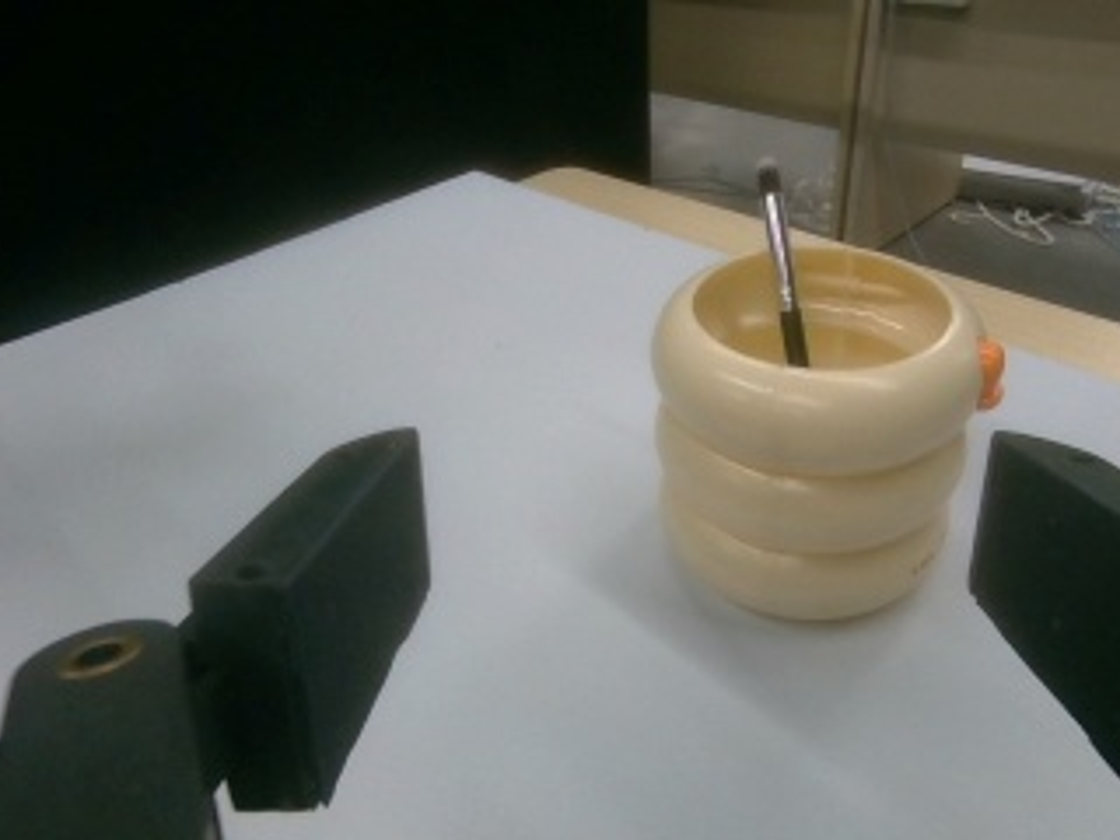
5 centimeters wide hole, the holder pass or not
Answer yes or no.
Answer: no
From the camera, how far is the holder?
Answer: The camera is 20.7 centimeters from the holder.
